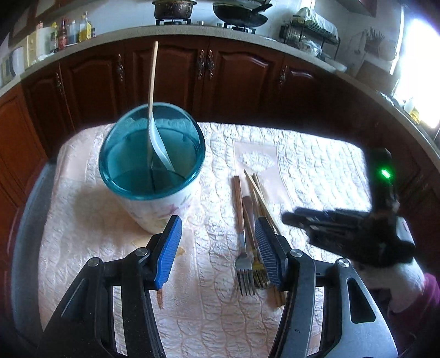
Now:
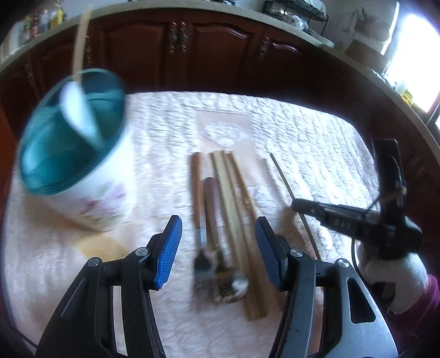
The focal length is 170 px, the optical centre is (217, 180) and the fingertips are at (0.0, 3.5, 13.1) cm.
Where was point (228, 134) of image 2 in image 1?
[260, 162]
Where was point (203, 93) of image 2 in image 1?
[239, 126]
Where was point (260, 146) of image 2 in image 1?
[284, 172]
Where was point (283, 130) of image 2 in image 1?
[303, 158]
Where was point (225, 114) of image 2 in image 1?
[257, 145]
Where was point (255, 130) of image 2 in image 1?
[280, 158]
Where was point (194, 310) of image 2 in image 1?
[235, 296]
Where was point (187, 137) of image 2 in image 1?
[228, 163]
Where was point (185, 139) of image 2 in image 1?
[226, 165]
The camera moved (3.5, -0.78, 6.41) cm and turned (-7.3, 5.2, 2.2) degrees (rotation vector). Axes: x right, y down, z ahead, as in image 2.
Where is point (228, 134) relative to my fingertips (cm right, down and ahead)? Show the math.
Same point in image 1: (260, 162)
Lens distortion: small
Corrected for the turn = (260, 162) rotated by (7.3, -5.2, -2.2) degrees = (244, 139)
Parallax in x = 244 - 228 = 16 px
Pixels from centre = 244 - 217 = 27 px
Depth = (focal length * move right - pixels from centre * move ahead) / parallax = (170 * 3.5 - 27 * 6.41) / 16 = (595 - 173.07) / 16 = 421.93 / 16 = 26.4 cm
Right of the camera ~ 1.7 cm
Down from the camera ~ -7.3 cm
From the fingertips = (right, down, depth) - fingertips = (1.7, -7.3, 26.4) - (0.0, 3.5, 13.1) = (1.7, -10.8, 13.3) cm
Between the fingers? no
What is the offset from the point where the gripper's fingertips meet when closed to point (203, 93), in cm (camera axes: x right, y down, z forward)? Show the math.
Same point in image 1: (239, 126)
Lens distortion: too large to triangulate
Estimated depth ~ 26.3 cm
Right of the camera ~ -2.4 cm
Down from the camera ~ -14.8 cm
From the fingertips = (right, down, depth) - fingertips = (-2.4, -14.8, 26.3) - (0.0, 3.5, 13.1) = (-2.4, -18.3, 13.2) cm
Between the fingers? no
